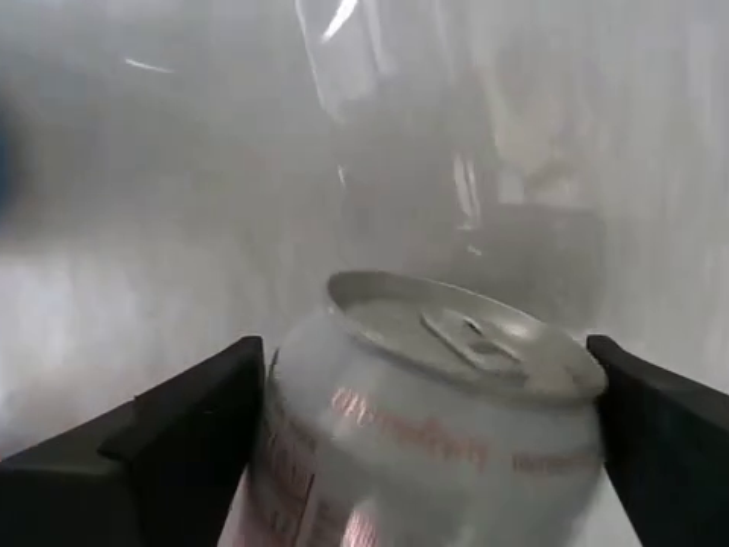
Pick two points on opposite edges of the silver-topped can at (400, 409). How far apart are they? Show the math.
Real size ≈ 5.7 cm
Edge pixels: (265, 409), (594, 409)
Size in the image = 594 - 265 = 329 px
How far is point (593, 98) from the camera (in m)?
0.12
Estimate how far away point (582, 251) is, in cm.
12.7
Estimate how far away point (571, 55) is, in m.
0.11
